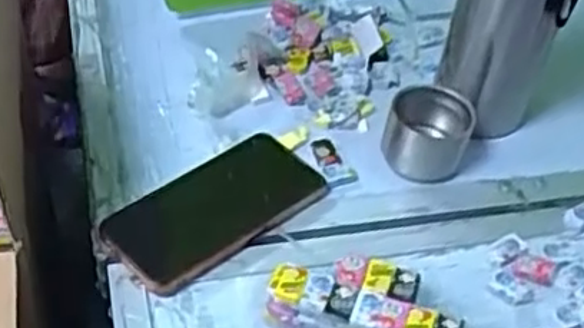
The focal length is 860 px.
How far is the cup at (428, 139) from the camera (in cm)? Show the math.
Edge pixels: (427, 84), (427, 183)
Actual size ≈ 7.7 cm
Size in the image = 183 - 84 = 99 px
Depth = focal length · actual size / size in the image = 860 · 7.7 / 99 = 66.9 cm
